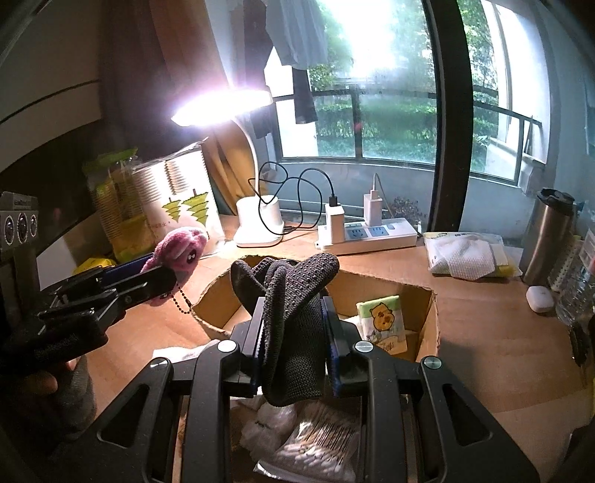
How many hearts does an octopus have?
Three hearts
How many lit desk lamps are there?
Just one
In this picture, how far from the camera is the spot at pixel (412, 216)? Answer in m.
Maybe 0.543 meters.
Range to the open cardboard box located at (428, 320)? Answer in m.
I'd say 0.217 meters.
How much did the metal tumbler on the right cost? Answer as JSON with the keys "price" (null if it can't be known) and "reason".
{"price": null, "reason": "The photo doesn't show what the tumbler cost, so I can't tell."}
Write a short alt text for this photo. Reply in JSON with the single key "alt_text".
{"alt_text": "A black gripper holds a dark grey knitted item above an open cardboard box on a desk by a window."}
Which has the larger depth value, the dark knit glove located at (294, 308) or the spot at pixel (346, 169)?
The spot at pixel (346, 169) is the farther one.
